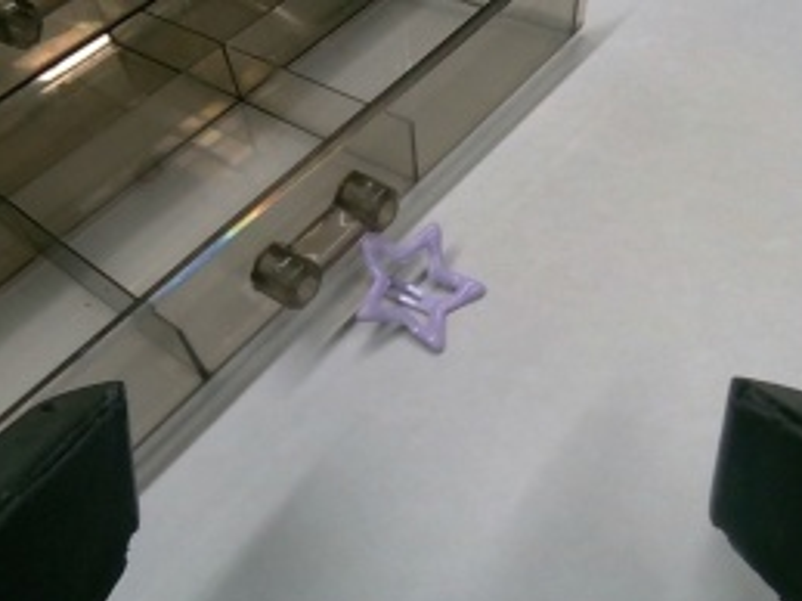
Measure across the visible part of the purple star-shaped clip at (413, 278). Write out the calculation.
Physical size: about 2.6 cm
Opposite edges: (364, 258), (473, 303)
Size in pixels = sqrt((473 - 364)^2 + (303 - 258)^2) = 118 px
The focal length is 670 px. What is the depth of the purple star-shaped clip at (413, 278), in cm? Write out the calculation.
Distance = focal length * physical size / size in pixels = 670 * 2.6 / 118 = 14.8 cm
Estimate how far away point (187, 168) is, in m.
0.19
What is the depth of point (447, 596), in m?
0.11
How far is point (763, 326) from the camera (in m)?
0.13
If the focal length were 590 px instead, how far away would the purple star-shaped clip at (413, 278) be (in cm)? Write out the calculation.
Distance = focal length * physical size / size in pixels = 590 * 2.6 / 118 = 13.0 cm
